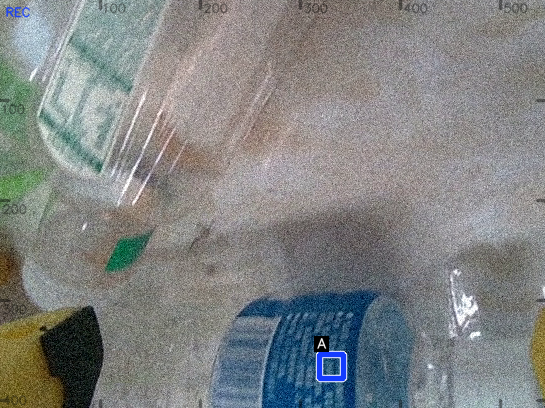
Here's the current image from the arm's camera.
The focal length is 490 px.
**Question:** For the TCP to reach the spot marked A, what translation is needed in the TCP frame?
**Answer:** 0.004 m right / 0.033 m down / 0.020 m forward

